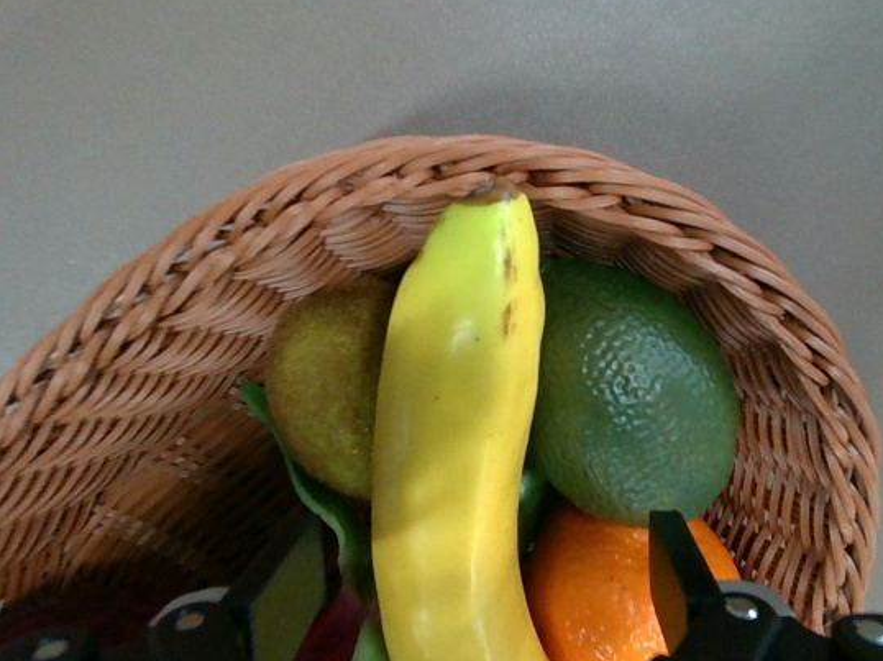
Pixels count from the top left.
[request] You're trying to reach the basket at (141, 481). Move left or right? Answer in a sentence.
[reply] For the basket, it's left.
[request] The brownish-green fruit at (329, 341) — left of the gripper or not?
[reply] yep
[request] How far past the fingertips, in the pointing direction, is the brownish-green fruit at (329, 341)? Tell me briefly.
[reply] Approx. 1.4 centimetres.
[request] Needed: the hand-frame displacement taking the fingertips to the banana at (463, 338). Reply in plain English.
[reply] To get to the banana: 0.3 centimetres left, 5.4 centimetres up and 2.0 centimetres back.
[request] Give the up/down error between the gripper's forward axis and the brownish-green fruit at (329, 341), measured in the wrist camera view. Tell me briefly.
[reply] Approximately 4.7 centimetres up.
